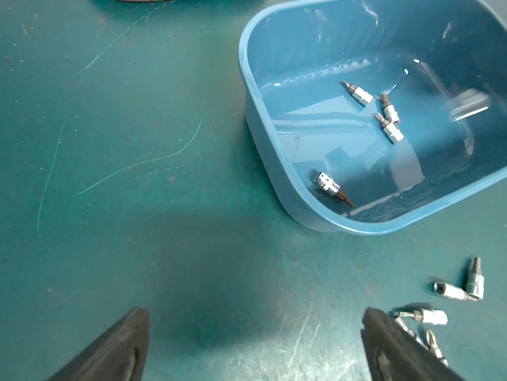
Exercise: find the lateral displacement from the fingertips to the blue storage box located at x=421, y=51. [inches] Right 7.0 inches.
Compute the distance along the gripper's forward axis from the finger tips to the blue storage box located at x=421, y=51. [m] 0.217 meters.
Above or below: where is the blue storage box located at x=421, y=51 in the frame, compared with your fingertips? Above.
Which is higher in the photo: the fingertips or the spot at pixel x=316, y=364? The fingertips.
